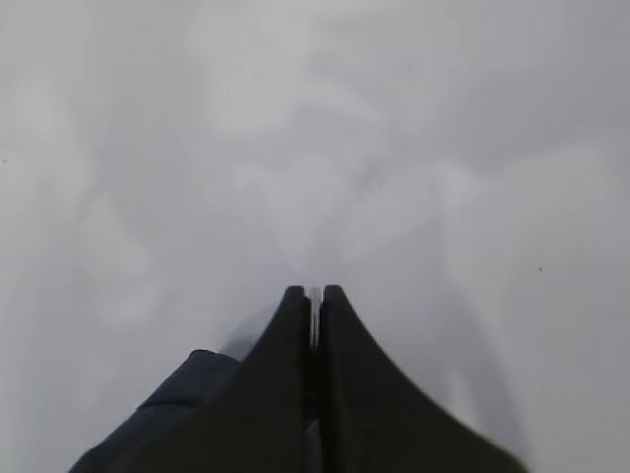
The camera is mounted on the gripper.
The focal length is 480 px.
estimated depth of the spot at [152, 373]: 281 millimetres.
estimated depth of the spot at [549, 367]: 202 millimetres.
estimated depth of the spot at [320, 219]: 254 millimetres.
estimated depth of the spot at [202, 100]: 297 millimetres.
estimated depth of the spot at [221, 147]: 286 millimetres.
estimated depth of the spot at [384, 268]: 235 millimetres.
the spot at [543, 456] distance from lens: 198 millimetres.
